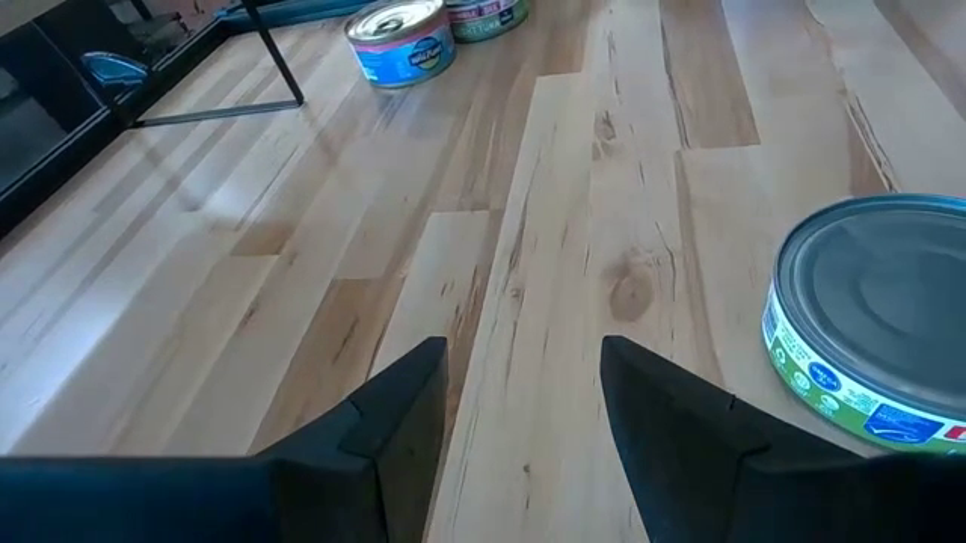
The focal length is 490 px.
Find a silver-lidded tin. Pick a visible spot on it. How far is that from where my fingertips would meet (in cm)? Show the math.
Where the fingertips would meet: at (531, 361), depth ~ 11.0 cm
Silver-lidded tin: at (397, 32), depth ~ 36.7 cm
Forward = object depth - fingertip depth = 36.7 - 11.0 = 25.7 cm
Right of the fingertips ~ -7.7 cm
Down from the fingertips ~ -20.3 cm
Straight-line distance = sqrt(forward**2 + right**2 + down**2) = sqrt(25.7**2 + (-7.7)**2 + (-20.3)**2) = 33.6 cm
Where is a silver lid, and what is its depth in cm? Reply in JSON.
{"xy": [870, 269], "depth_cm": 15.7}
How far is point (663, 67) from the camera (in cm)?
32.7
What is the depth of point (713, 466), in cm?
6.4
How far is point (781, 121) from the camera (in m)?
0.263
